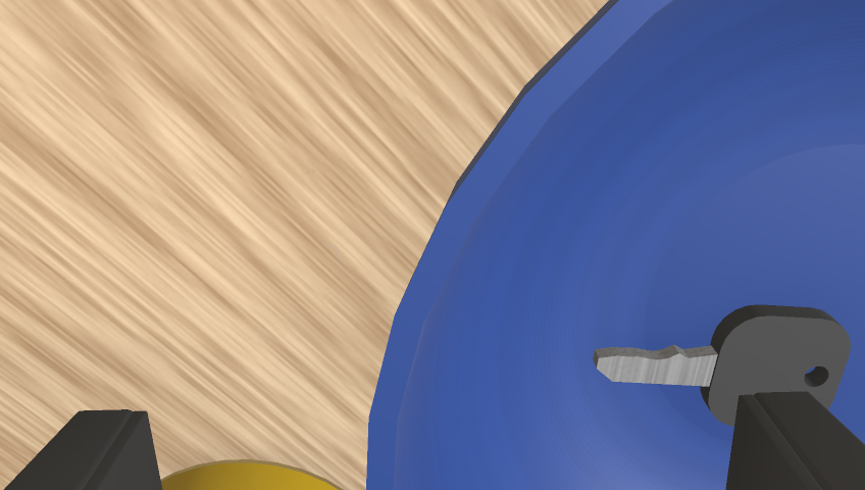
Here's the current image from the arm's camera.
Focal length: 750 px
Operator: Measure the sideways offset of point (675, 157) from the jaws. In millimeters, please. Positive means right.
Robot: 34
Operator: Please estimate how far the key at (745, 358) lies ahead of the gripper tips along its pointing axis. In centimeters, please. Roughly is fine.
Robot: 2
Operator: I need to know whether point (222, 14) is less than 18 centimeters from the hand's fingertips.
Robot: yes
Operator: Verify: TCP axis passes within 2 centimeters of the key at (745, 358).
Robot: no
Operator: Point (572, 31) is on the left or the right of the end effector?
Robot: right
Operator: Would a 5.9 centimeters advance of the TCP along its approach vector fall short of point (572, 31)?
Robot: no
